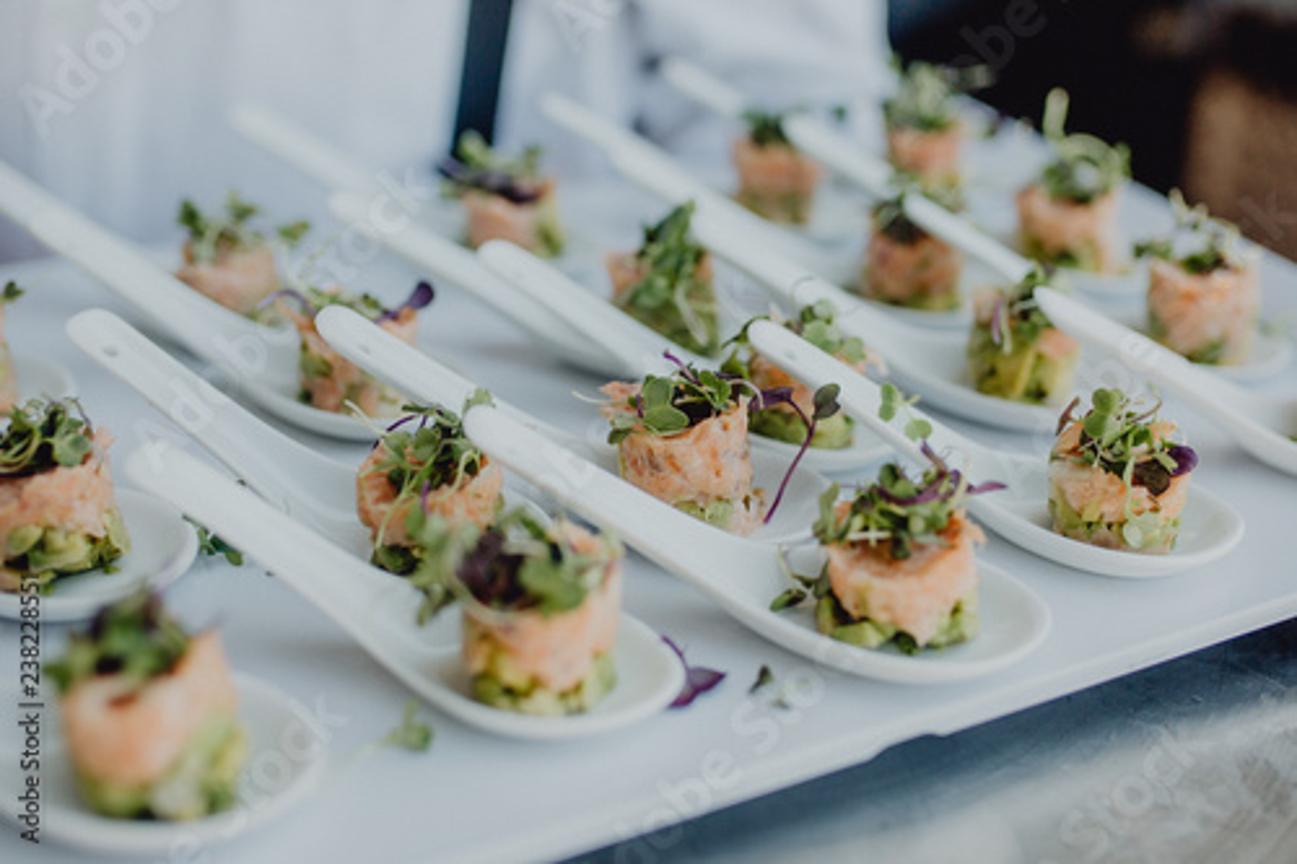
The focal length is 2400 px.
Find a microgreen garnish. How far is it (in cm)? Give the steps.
Position in the image: (709, 403)
Opposite edges: (623, 403), (833, 413)
Span in the image = √((833 - 623)² + (413 - 403)²) = 210 px
True span ≈ 4.4 cm
Depth = focal length × true span / span in the image = 2400 × 4.4 / 210 = 50.3 cm
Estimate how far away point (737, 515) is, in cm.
50.9
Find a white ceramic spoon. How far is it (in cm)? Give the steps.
Position in the image: (756, 566)
Opposite edges: (465, 426), (1005, 665)
Span in the image = √((1005 - 465)² + (665 - 426)²) = 591 px
True span ≈ 11.6 cm
Depth = focal length × true span / span in the image = 2400 × 11.6 / 591 = 47.1 cm
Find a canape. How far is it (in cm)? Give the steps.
Position in the image: (149, 714)
Opposite edges: (112, 605), (188, 818)
Span in the image = √((188 - 112)² + (818 - 605)²) = 226 px
True span ≈ 3.7 cm
Depth = focal length × true span / span in the image = 2400 × 3.7 / 226 = 39.3 cm
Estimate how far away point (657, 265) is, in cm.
59.9
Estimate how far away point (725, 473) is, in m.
0.505
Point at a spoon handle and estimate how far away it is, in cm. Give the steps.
Position in the image: (616, 504)
Opposite edges: (465, 419), (758, 569)
Span in the image = √((758 - 465)² + (569 - 419)²) = 329 px
True span ≈ 6.5 cm
Depth = focal length × true span / span in the image = 2400 × 6.5 / 329 = 47.4 cm
